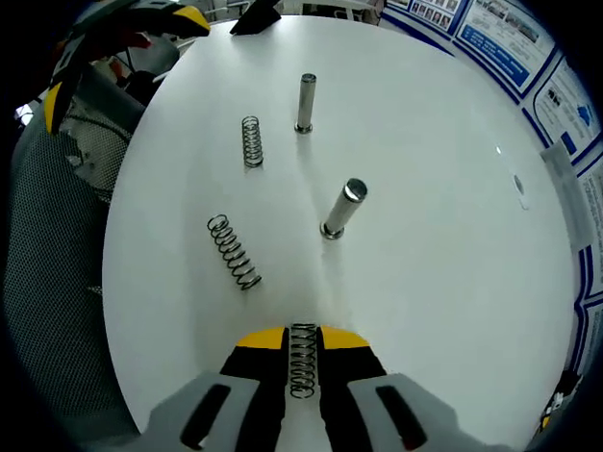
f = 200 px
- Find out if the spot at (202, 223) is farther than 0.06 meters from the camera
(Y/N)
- Y
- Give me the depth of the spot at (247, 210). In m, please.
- 0.144 meters
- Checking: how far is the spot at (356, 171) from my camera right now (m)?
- 0.162 meters
